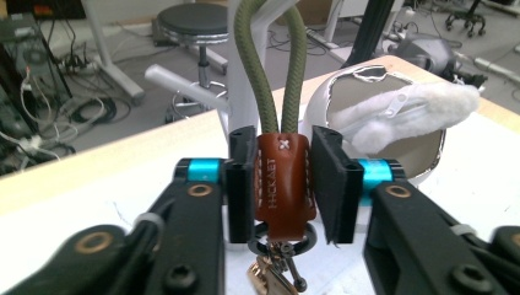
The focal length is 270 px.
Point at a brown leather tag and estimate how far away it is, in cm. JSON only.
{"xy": [283, 196], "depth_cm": 9.7}
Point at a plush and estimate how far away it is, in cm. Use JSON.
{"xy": [409, 112], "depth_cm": 19.1}
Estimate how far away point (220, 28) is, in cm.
91.1
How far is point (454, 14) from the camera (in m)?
3.010
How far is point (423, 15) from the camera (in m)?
3.180
